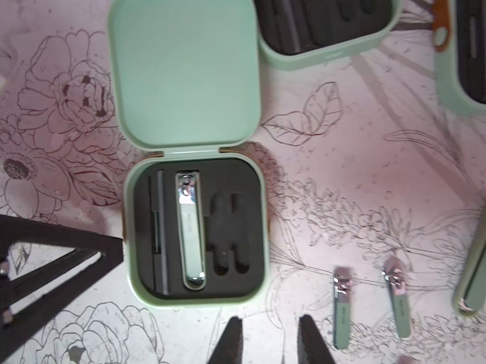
The small nail clipper seen at (394, 277) - right of the hand or not? Format: JSON
Answer:
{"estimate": true}
How far is the fingertip position from the small metal clipper seen at (342, 275)? [millimeters] Format: JSON
Answer:
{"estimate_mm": 118}
How much more must the gripper move forward for its fingers to be level with the small nail clipper seen at (394, 277)? [millimeters] Format: JSON
Answer:
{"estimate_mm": 82}
